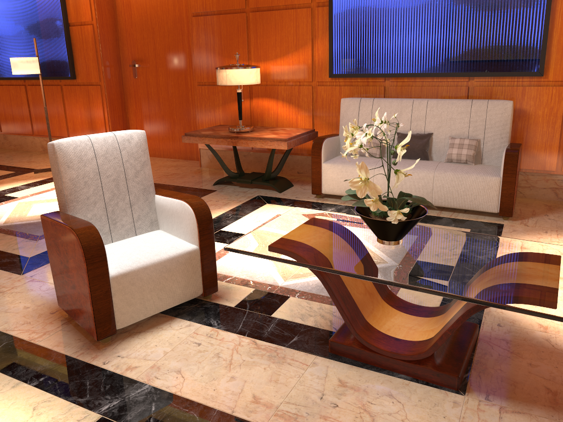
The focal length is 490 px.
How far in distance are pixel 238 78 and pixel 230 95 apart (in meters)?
1.02

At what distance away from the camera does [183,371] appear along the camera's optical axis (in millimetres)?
2200

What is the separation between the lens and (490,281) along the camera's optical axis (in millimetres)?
1897

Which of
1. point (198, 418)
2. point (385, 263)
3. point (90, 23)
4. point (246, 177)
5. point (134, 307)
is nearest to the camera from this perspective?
point (198, 418)

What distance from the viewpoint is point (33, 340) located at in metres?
2.48

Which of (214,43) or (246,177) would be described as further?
(214,43)

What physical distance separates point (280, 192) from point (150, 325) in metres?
2.63

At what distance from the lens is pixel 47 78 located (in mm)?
7097

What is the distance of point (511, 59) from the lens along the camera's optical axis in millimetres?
4309

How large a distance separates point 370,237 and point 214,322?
945 mm

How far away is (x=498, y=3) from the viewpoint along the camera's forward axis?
4246 mm

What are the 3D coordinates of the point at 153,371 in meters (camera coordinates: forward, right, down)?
(2.21, -0.58, 0.81)

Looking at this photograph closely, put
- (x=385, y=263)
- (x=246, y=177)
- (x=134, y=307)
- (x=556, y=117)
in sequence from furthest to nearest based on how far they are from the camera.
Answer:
(x=246, y=177) > (x=556, y=117) > (x=134, y=307) > (x=385, y=263)

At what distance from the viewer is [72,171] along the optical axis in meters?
2.60

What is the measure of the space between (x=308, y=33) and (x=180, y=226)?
10.3 feet

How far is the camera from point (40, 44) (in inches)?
275

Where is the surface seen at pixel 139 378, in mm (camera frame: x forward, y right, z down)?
(2158, -630, 828)

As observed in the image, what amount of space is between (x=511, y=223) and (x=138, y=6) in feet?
17.6

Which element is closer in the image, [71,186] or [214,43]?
[71,186]

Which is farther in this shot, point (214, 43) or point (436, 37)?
point (214, 43)

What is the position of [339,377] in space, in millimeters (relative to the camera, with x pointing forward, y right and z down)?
(2123, 253, 812)

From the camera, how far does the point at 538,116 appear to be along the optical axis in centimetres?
437

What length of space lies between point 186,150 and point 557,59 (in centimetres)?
456
